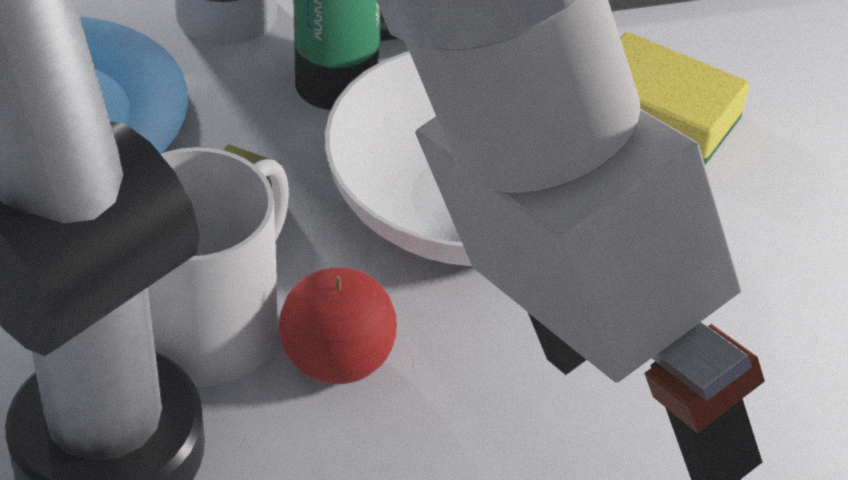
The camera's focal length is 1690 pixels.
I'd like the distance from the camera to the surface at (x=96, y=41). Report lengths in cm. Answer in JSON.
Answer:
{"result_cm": 122.8}
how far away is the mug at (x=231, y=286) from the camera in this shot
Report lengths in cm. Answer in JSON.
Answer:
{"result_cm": 97.1}
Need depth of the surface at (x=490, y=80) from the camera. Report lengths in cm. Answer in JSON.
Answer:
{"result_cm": 46.3}
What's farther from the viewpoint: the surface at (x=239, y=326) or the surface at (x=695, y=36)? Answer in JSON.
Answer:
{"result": "surface at (x=695, y=36)"}
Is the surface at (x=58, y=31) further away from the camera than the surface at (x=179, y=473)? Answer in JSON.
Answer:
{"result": false}
